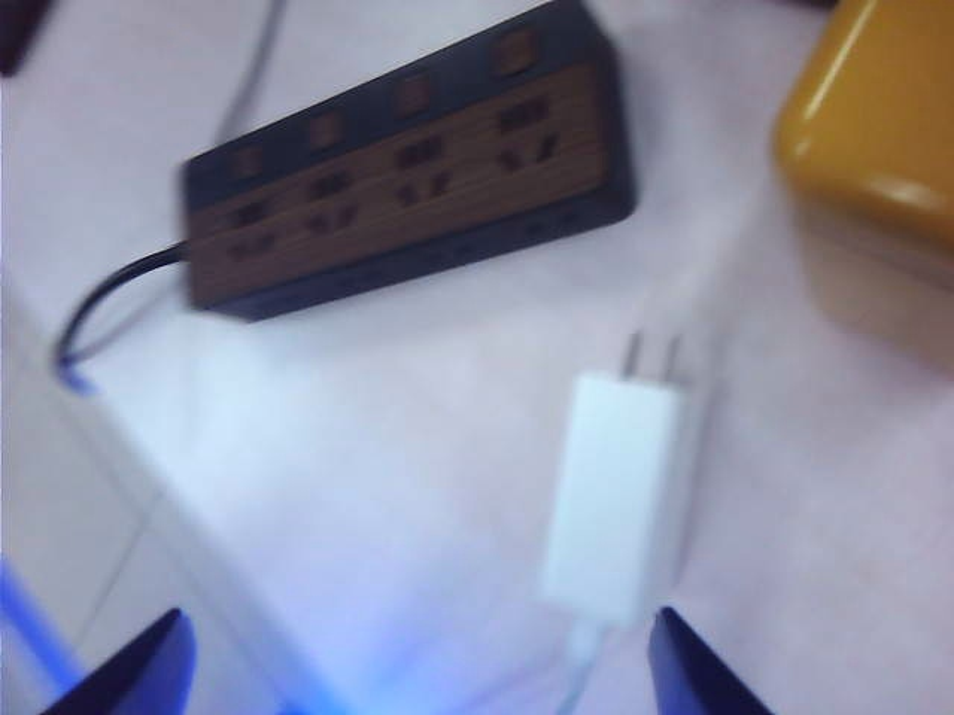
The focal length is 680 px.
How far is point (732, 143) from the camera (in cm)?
22.8
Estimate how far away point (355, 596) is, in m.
0.280
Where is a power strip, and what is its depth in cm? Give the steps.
Position in the image: (485, 149)
Edges: (375, 79), (429, 271)
Size in the image = sqrt((429 - 375)^2 + (271 - 79)^2) = 199 px
True size: about 7.5 cm
Depth = focal length * true size / size in the image = 680 * 7.5 / 199 = 25.6 cm
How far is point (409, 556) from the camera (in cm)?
27.0
